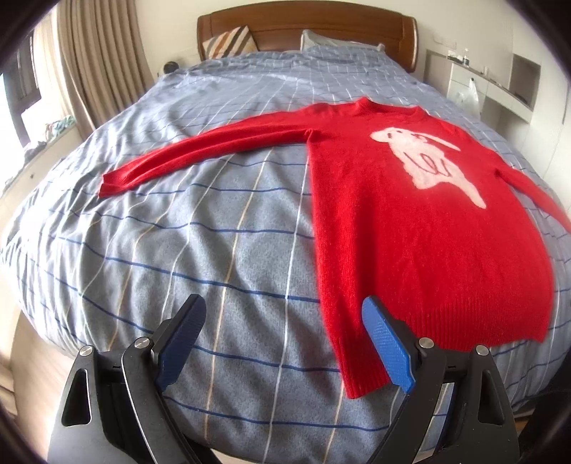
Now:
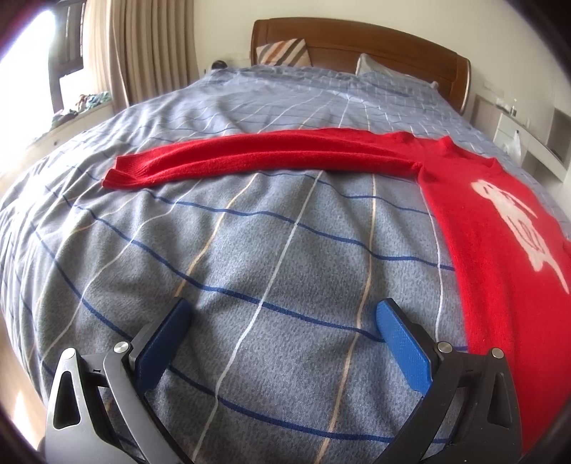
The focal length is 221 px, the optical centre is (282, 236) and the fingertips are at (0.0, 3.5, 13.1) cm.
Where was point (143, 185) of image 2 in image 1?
[126, 189]
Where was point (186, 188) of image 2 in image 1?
[153, 184]
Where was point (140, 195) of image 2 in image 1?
[126, 195]
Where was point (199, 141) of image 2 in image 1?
[158, 150]
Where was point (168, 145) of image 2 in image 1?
[137, 158]
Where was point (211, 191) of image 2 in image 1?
[167, 182]
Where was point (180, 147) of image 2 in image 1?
[146, 158]
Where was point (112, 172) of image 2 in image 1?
[103, 186]
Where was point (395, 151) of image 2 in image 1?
[299, 123]
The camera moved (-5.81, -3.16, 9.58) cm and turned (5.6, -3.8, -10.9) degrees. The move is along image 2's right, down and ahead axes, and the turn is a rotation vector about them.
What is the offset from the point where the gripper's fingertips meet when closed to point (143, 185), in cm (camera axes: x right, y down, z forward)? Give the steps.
Same point in image 1: (126, 189)
Lens distortion: too large to triangulate
Estimated depth ≈ 16.6 cm
Right of the camera ≈ -12.5 cm
Down from the camera ≈ -4.6 cm
From the fingertips = (right, down, depth) - fingertips = (-12.5, -4.6, 16.6) - (0.0, 3.5, 13.1) = (-12.5, -8.1, 3.5) cm
If I closed now, would that point be between the fingertips? no
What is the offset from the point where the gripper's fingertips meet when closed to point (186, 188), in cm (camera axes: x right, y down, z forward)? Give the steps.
Same point in image 1: (153, 184)
Lens distortion: too large to triangulate
Estimated depth ≈ 16.1 cm
Right of the camera ≈ -7.6 cm
Down from the camera ≈ -3.8 cm
From the fingertips = (right, down, depth) - fingertips = (-7.6, -3.8, 16.1) - (0.0, 3.5, 13.1) = (-7.6, -7.3, 3.0) cm
If I closed now, would that point be between the fingertips? no
